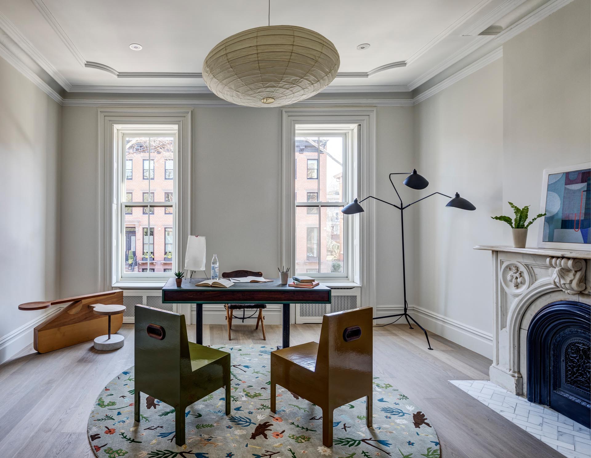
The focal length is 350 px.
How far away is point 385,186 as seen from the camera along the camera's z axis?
15.6 feet

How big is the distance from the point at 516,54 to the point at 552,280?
6.45 feet

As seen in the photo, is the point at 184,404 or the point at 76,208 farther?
the point at 76,208

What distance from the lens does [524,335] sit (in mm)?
2701

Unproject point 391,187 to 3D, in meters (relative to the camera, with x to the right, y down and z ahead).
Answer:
(1.32, -0.57, 4.76)

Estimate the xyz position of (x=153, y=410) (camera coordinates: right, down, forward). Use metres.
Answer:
(-1.00, 1.28, 2.45)

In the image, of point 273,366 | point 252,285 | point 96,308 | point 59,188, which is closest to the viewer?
point 273,366

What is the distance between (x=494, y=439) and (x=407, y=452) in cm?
60

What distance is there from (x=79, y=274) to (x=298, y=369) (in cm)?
377

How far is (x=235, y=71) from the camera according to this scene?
2.21 meters

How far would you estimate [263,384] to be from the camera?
2.89 metres

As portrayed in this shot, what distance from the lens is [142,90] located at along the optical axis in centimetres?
461

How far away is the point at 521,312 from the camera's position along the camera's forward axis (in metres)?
2.71

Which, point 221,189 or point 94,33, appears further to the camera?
point 221,189

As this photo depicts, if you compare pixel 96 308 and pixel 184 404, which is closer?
pixel 184 404

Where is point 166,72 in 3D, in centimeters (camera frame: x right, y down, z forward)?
(-157, -191, 423)

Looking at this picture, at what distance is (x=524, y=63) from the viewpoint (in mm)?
2914

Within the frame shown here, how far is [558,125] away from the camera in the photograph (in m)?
2.63

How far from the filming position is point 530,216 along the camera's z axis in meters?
2.87

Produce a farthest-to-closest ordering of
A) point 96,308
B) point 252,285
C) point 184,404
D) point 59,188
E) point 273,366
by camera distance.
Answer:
1. point 59,188
2. point 96,308
3. point 252,285
4. point 273,366
5. point 184,404

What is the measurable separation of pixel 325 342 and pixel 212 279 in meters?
1.69

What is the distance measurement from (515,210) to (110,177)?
466cm

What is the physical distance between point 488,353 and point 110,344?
3909 millimetres
